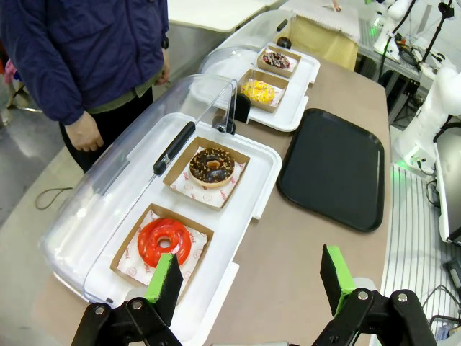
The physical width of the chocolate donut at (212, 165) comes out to 9.1 centimetres.
